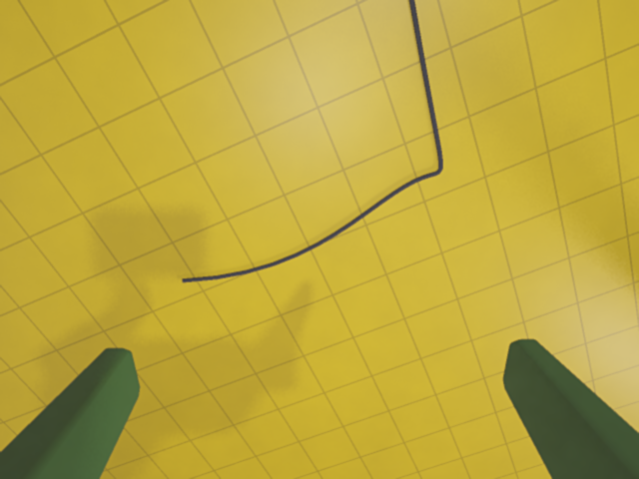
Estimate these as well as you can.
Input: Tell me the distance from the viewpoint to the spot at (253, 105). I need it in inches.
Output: 11.8 inches
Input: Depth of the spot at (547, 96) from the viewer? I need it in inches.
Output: 12.0 inches
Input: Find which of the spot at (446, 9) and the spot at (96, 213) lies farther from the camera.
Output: The spot at (96, 213)
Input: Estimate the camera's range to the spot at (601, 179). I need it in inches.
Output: 13.1 inches
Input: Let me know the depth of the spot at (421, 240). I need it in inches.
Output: 13.8 inches
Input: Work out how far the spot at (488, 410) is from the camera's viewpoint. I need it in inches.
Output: 17.0 inches
